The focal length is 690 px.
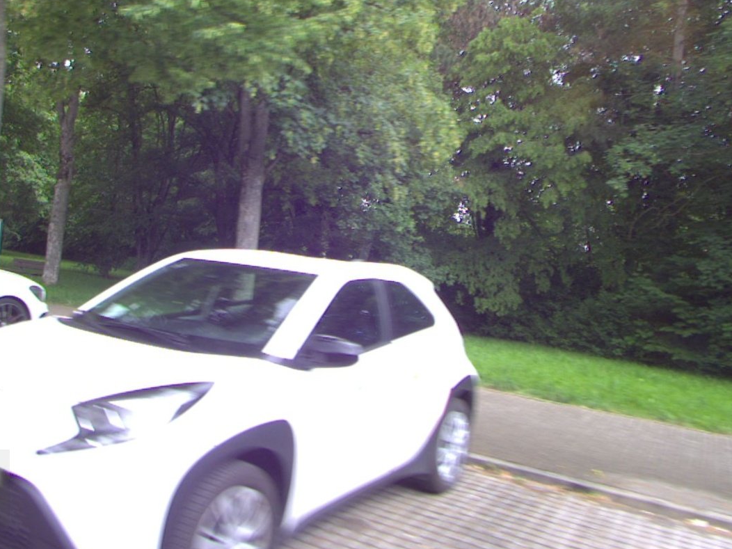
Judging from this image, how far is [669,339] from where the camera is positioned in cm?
2204

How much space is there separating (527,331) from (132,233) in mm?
18398

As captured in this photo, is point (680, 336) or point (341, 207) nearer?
point (341, 207)

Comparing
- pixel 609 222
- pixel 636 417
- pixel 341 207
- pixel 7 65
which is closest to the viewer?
pixel 7 65

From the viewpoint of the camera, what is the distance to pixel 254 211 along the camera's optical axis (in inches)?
536

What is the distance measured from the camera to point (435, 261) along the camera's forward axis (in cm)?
2518

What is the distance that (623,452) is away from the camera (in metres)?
6.48

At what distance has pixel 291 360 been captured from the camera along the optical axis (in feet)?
10.3

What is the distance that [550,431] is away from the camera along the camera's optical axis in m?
6.98

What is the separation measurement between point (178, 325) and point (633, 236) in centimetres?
2408

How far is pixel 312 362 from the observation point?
3282 millimetres

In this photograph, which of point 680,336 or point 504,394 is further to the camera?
point 680,336

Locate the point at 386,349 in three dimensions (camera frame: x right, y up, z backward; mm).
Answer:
(107, -412, -3922)

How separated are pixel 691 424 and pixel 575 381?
7.57 ft

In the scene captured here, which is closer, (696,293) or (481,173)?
(696,293)

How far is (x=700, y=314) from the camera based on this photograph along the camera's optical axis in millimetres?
20543

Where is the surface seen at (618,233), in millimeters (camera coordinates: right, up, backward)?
(9419, 1483, -27054)

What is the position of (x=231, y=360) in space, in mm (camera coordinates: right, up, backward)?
(-620, -380, -3099)

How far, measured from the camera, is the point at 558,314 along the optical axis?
2463 cm

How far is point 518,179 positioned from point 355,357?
21265 millimetres

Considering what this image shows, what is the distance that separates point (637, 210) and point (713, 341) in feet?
23.6

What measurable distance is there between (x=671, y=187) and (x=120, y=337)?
79.8 ft

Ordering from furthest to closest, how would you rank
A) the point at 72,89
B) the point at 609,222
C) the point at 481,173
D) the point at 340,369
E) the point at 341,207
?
the point at 609,222
the point at 481,173
the point at 341,207
the point at 72,89
the point at 340,369
